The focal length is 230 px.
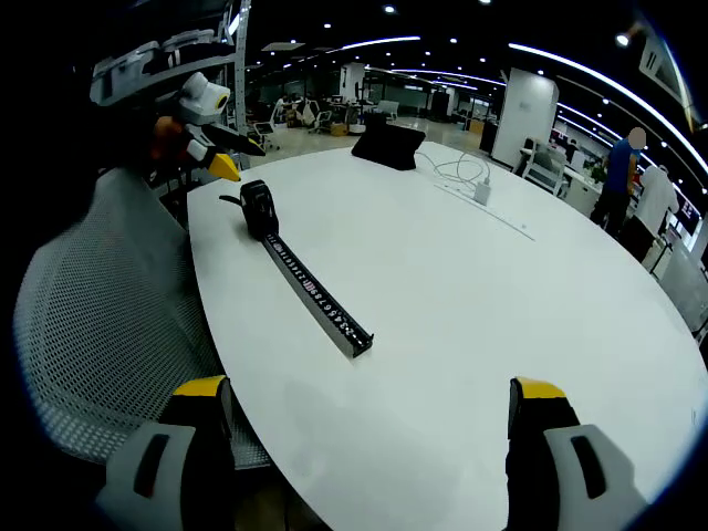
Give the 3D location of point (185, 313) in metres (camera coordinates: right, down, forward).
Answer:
(-0.232, 0.054, 0.240)

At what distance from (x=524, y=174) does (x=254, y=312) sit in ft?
9.999

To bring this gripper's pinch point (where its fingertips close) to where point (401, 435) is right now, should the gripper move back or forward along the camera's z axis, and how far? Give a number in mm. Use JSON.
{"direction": "forward", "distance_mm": 45}

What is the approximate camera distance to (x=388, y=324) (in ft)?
0.852

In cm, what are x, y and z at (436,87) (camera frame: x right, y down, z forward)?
(193.3, -487.2, 458.7)

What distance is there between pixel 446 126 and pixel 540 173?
12.254 ft

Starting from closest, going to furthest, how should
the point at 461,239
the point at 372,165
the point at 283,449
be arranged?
1. the point at 283,449
2. the point at 461,239
3. the point at 372,165

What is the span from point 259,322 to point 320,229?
0.649 feet

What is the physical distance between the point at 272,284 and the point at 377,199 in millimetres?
300

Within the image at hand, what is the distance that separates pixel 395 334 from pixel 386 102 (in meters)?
5.534

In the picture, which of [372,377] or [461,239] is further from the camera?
[461,239]

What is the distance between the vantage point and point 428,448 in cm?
16.0

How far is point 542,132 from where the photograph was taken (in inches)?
125.42

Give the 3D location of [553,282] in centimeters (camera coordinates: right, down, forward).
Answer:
(35.7, 1.9, 33.5)

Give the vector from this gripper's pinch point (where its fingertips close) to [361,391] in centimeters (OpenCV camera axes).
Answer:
(-0.6, 5.0, 7.6)

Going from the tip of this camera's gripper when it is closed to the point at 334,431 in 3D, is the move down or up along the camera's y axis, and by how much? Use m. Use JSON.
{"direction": "down", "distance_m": 0.077}

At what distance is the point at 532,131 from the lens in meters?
3.310

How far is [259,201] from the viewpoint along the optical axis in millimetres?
330

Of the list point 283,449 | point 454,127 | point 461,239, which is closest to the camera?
point 283,449

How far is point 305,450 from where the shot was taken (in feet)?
0.504

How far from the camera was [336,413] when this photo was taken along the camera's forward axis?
0.184m

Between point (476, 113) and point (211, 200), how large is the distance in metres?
6.503

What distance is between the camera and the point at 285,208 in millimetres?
439

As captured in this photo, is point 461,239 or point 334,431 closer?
point 334,431

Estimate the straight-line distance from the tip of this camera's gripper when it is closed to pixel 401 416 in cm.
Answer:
9.6

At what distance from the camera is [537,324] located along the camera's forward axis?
265 mm

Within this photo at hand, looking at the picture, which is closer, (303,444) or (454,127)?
(303,444)
